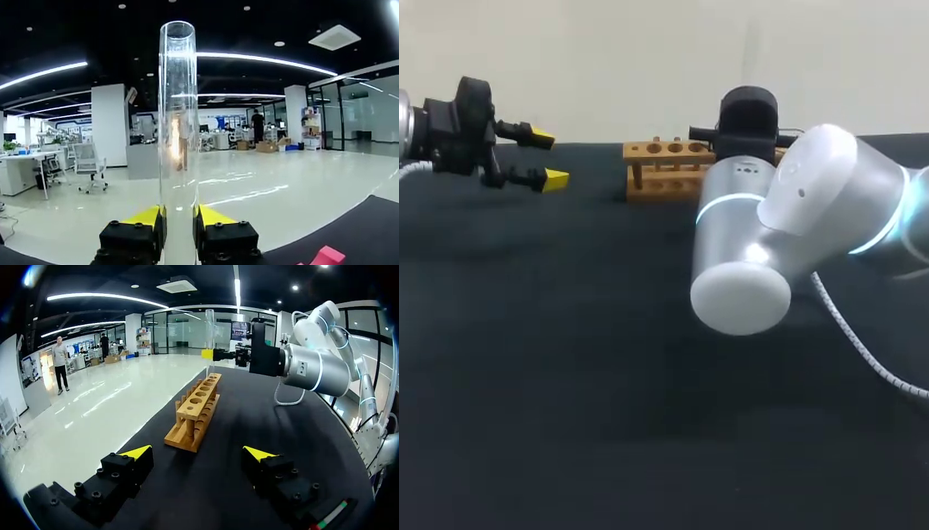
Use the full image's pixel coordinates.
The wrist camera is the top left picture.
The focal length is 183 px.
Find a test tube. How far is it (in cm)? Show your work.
Position in the image: (178, 138)
Edge pixels: (159, 168), (197, 168)
Size in pixels = 197 − 159 = 38 px
Real size ≈ 2.0 cm
Depth = focal length × real size ÷ size in pixels = 183 × 2.0 ÷ 38 = 9.6 cm
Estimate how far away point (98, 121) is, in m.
4.64
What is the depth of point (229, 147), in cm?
555.0
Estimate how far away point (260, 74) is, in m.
4.86
